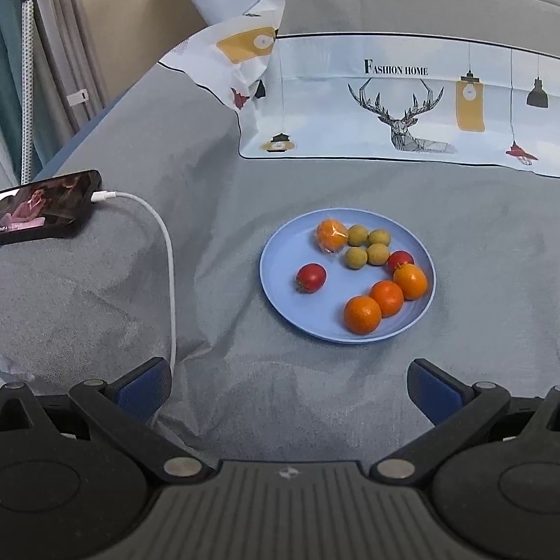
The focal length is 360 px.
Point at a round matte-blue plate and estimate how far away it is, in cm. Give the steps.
Location: (283, 289)
Endpoints: (259, 276), (435, 276)
Size in the image = 435 - 259 = 176 px
Actual size ≈ 19.4 cm
Distance from the camera = focal length × actual size / size in the image = 360 × 19.4 / 176 = 39.7 cm
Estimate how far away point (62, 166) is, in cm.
31.0
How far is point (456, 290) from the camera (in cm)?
39.2
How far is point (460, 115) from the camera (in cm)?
62.3
